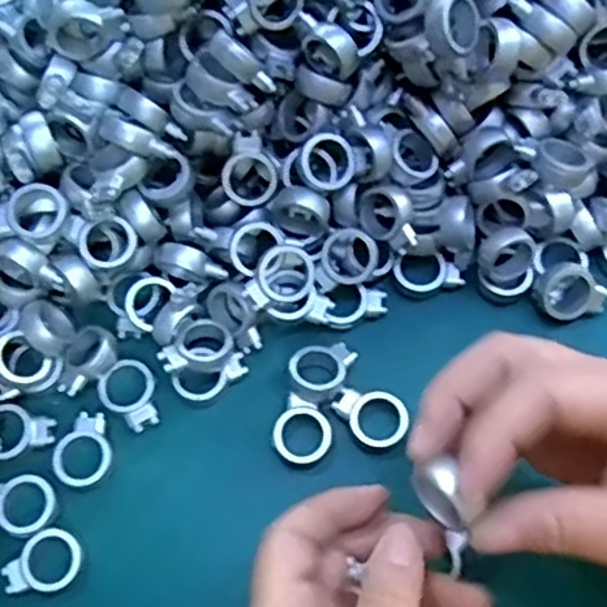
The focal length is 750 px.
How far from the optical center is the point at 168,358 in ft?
1.10

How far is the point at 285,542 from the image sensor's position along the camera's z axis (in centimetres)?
26.4

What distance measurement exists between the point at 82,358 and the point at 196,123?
121 millimetres

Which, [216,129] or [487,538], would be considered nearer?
[487,538]

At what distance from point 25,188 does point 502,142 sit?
8.53 inches

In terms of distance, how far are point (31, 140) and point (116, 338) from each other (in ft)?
0.32

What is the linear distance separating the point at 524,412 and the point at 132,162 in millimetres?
199

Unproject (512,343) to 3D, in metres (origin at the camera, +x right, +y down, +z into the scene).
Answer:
(0.071, 0.014, 0.257)

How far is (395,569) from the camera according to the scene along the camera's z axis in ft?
0.82

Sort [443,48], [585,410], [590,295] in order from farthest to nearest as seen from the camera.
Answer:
1. [590,295]
2. [443,48]
3. [585,410]

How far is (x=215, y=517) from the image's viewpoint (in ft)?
1.08

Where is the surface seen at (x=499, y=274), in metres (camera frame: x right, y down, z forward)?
(0.092, -0.014, 0.356)

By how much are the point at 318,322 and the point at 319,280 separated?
20 mm

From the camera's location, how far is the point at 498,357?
25.5cm

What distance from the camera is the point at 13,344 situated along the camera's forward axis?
0.35 meters

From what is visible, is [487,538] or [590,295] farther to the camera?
[590,295]

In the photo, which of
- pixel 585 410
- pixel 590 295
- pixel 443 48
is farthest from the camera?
pixel 590 295

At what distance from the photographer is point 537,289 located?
35.9 cm

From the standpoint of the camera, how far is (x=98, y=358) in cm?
34.3

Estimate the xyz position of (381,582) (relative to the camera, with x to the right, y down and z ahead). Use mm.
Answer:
(26, 93, 247)

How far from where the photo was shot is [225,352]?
1.140 ft

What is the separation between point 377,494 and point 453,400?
0.05m

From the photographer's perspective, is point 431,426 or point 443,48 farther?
point 443,48
